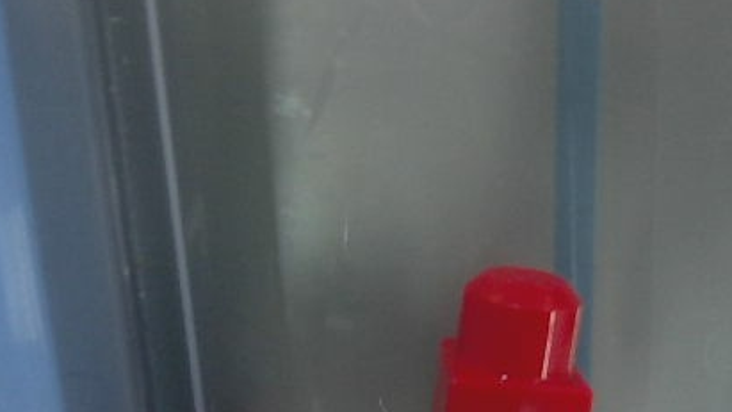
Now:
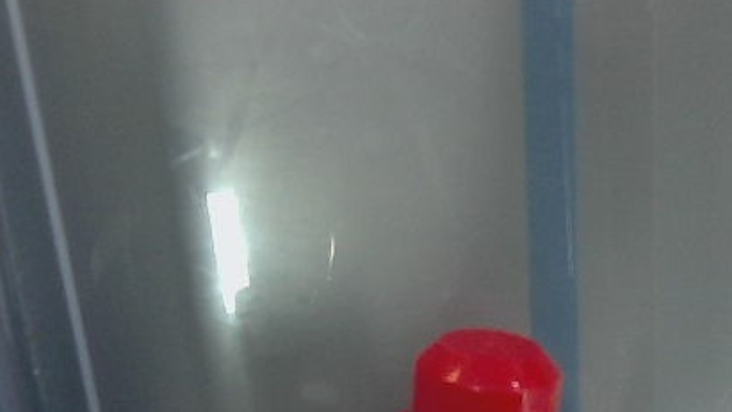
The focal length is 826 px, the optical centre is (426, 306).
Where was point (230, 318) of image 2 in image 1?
[309, 254]
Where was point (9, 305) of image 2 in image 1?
[126, 236]
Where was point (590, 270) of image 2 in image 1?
[607, 225]
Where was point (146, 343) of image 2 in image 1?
[237, 273]
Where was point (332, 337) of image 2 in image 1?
[390, 274]
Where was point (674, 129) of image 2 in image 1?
[679, 110]
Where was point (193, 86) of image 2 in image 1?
[289, 59]
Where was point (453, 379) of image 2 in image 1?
[495, 299]
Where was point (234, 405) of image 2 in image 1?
[306, 329]
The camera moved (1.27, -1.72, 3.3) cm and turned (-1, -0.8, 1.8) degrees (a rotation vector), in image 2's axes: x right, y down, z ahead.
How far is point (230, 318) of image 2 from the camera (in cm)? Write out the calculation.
Same point in image 1: (309, 254)
Lens distortion: small
Without the rotation = (309, 254) rotated by (1, 0.8, -1.8) degrees = (319, 243)
Parallax in x = 319 - 230 = 89 px
Pixels from centre = 319 - 426 = -107 px
Depth = (focal length · move right - pixels from centre · move ahead) / parallax = (826 · 1.27 - (-107) · 3.3) / 89 = (1049.02 - (-353.1)) / 89 = 1402.12 / 89 = 15.8 cm
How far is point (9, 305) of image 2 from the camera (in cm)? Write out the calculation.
Same point in image 1: (126, 236)
Lens distortion: small
Without the rotation = (126, 236) rotated by (1, 0.8, -1.8) degrees = (136, 231)
Parallax in x = 136 - 9 = 127 px
Pixels from centre = 136 - 426 = -290 px
Depth = (focal length · move right - pixels from centre · move ahead) / parallax = (826 · 1.27 - (-290) · 3.3) / 127 = (1049.02 - (-957)) / 127 = 2006.02 / 127 = 15.8 cm
